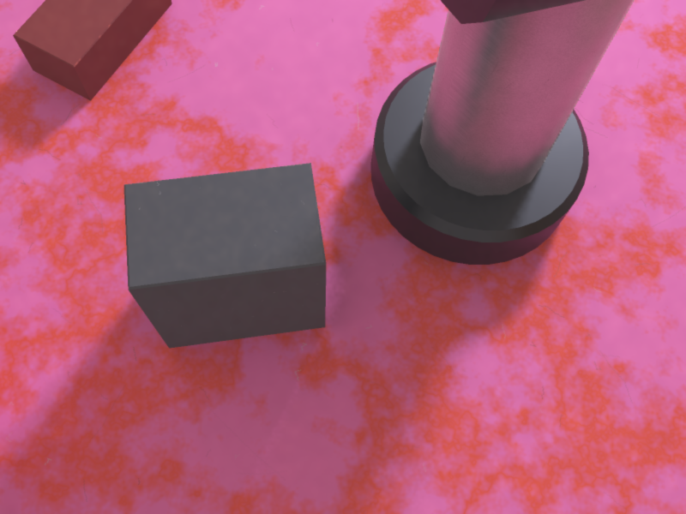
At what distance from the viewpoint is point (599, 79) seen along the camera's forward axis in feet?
1.326

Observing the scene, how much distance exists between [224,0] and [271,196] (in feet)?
0.611

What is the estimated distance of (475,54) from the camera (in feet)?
0.848

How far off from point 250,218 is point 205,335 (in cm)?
7.6

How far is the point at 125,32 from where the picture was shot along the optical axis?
0.388 metres

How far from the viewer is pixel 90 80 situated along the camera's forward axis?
1.247 feet

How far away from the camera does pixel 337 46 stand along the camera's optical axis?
0.408m

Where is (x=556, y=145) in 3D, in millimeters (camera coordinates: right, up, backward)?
(100, 52, -347)

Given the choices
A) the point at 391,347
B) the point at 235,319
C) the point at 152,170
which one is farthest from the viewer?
the point at 152,170

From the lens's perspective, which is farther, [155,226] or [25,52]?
[25,52]

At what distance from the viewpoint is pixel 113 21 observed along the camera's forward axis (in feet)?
1.227

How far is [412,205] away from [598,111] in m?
0.133

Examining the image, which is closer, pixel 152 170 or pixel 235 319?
pixel 235 319

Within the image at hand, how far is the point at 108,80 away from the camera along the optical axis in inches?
15.56

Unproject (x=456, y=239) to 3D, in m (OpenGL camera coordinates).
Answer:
(0.051, 0.008, -0.333)

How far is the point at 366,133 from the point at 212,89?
86mm

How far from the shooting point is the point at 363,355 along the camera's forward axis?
1.121 ft
